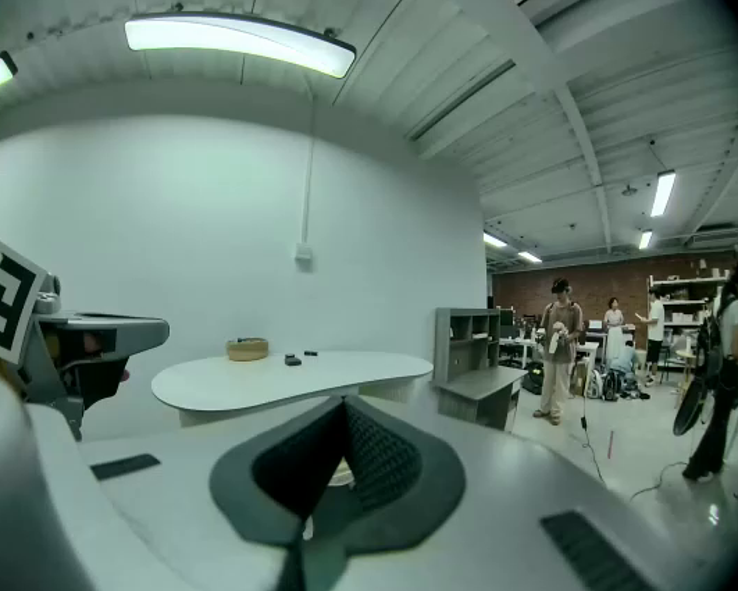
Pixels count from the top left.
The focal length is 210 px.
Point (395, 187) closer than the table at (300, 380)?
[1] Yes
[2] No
2

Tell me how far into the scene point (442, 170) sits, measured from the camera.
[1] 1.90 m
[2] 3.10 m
1

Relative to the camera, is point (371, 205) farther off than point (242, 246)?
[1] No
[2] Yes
2

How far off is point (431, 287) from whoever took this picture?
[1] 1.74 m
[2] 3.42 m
1

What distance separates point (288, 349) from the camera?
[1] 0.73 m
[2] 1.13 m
2

